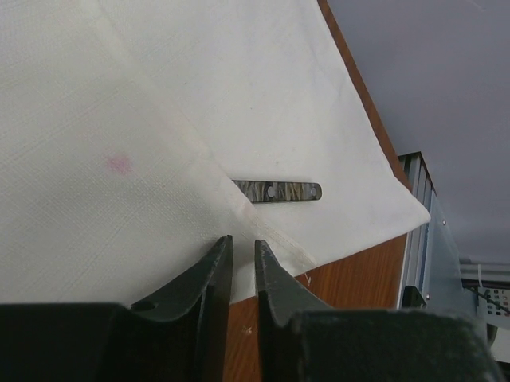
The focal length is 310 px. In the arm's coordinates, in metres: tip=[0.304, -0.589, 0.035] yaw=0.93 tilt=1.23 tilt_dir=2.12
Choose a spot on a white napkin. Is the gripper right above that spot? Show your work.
White napkin: at (133, 97)
Going straight down, the gripper lands at: (225, 245)
Error right in the image ~ -0.055 m
Error up in the image ~ 0.059 m
Image right, in the arm's axes = (cos(yaw), sin(yaw)) = (cos(0.93), sin(0.93)) = (0.598, 0.802)
Image up, in the arm's axes = (-sin(yaw), cos(yaw)) = (-0.802, 0.598)
Move = error right * image right + error up * image up = -0.055 * (0.598, 0.802) + 0.059 * (-0.802, 0.598) = (-0.080, -0.009) m
Target = tip + move = (0.304, -0.589) + (-0.080, -0.009) = (0.224, -0.598) m
Distance to move = sqrt((-0.080)**2 + (-0.009)**2) = 0.081 m
Lined up (within 0.02 m)? 0.081 >= 0.02, so no
